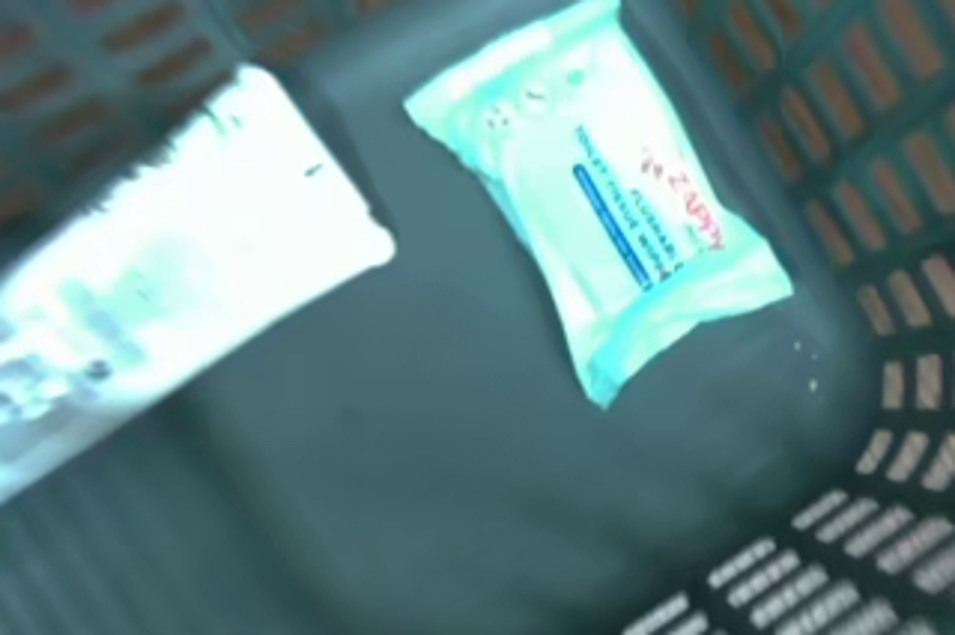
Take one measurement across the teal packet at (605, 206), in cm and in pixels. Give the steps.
Real size ≈ 12.7 cm
Endpoints: (501, 36), (683, 333)
Size in the image = sqrt((683 - 501)^2 + (333 - 36)^2) = 348 px
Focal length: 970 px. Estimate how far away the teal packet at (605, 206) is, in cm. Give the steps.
Depth = focal length * real size / size in the image = 970 * 12.7 / 348 = 35.4 cm
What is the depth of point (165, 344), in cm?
31.5
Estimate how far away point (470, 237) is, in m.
0.35
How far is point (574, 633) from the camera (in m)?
0.35
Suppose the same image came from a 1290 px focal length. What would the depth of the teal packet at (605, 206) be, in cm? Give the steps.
Depth = focal length * real size / size in the image = 1290 * 12.7 / 348 = 47.1 cm
